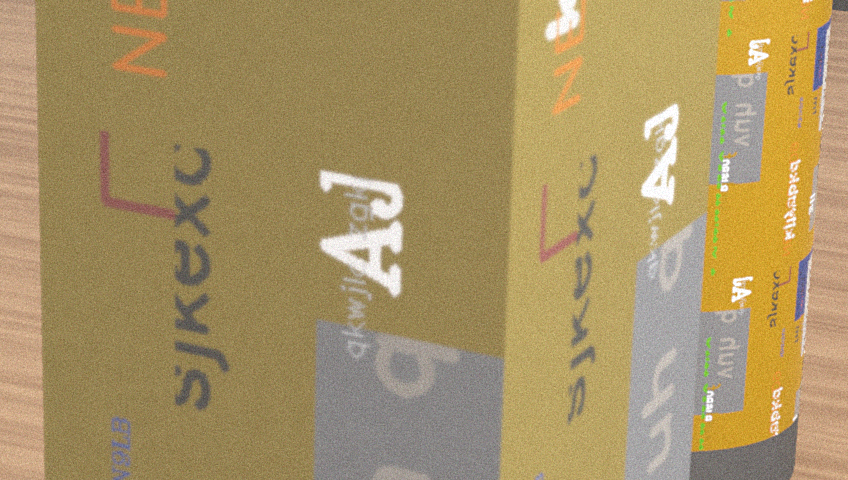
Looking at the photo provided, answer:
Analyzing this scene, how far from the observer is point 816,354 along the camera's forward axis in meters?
0.699

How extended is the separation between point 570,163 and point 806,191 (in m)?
0.254

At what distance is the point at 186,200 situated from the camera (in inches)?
14.02

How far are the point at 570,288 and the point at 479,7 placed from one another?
47 millimetres

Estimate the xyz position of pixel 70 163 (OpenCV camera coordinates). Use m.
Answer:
(-0.048, -0.010, 0.363)

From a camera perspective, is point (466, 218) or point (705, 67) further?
point (705, 67)

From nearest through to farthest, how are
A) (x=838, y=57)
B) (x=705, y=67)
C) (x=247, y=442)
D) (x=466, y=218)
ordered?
1. (x=466, y=218)
2. (x=247, y=442)
3. (x=705, y=67)
4. (x=838, y=57)

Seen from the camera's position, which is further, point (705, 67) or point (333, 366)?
point (705, 67)

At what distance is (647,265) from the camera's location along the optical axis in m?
0.381

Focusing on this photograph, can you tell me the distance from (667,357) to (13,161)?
47.5 centimetres

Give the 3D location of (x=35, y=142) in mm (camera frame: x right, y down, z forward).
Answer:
(-126, -32, 859)

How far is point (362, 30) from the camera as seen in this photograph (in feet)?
1.103

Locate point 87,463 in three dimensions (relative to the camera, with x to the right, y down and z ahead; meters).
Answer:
(-0.048, 0.032, 0.377)

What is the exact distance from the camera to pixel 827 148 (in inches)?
34.55

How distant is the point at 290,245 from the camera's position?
350mm

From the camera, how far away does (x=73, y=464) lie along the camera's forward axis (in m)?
0.378

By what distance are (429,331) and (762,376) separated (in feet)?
0.874

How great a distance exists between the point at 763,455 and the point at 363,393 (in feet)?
0.888

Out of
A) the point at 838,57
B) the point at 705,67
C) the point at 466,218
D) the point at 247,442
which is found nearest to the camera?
the point at 466,218

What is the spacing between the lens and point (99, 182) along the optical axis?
0.362 meters

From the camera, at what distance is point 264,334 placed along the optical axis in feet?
1.169

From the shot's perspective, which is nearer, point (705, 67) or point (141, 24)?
point (141, 24)
